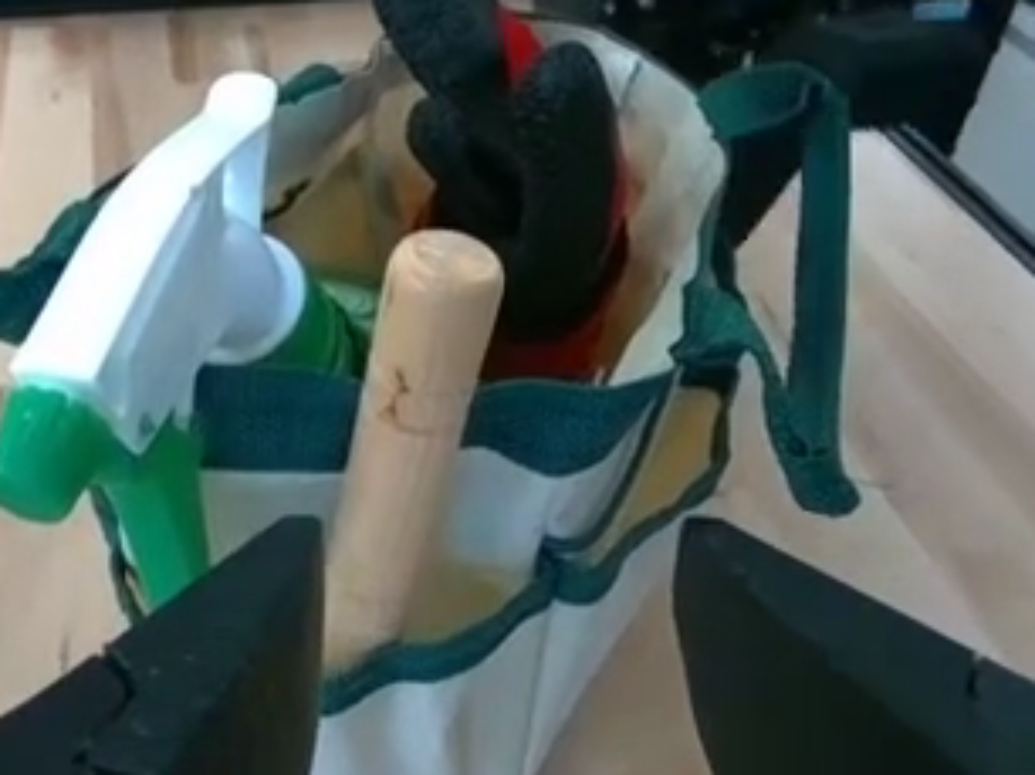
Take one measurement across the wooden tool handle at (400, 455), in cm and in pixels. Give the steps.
Physical span ≈ 1.7 cm
Opposite edges: (354, 445), (450, 466)
Span in the image = √((450 − 354)² + (466 − 445)²) = 98 px
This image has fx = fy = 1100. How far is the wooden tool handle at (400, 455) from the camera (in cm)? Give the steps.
Depth = focal length × physical span / span in the image = 1100 × 1.7 / 98 = 19.1 cm
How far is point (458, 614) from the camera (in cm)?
22.0
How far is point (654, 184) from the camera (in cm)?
26.8
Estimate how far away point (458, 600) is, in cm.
21.8
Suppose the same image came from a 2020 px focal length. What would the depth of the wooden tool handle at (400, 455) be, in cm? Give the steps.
Depth = focal length × physical span / span in the image = 2020 × 1.7 / 98 = 35.0 cm
